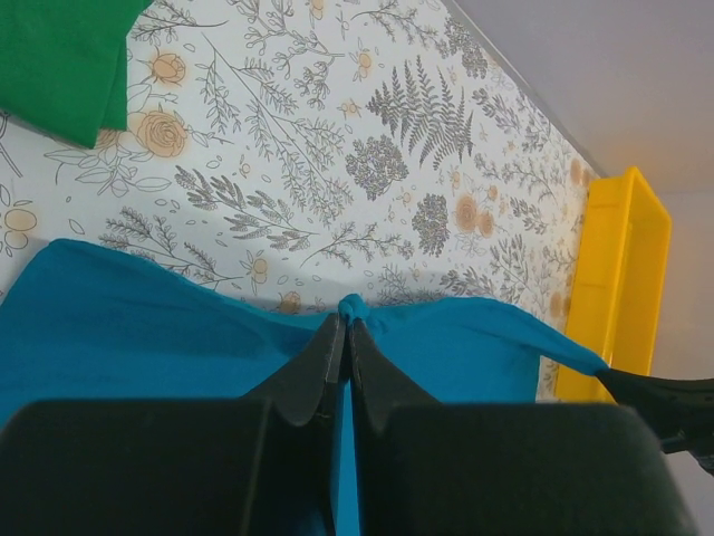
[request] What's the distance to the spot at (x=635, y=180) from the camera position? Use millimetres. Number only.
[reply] 647
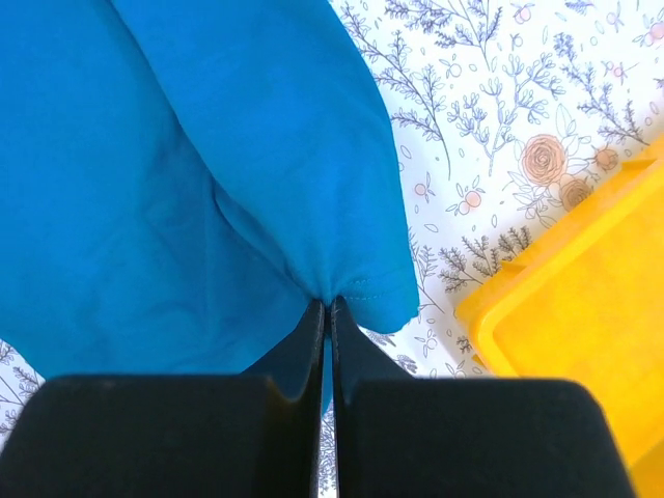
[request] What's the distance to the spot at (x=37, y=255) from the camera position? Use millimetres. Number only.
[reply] 255
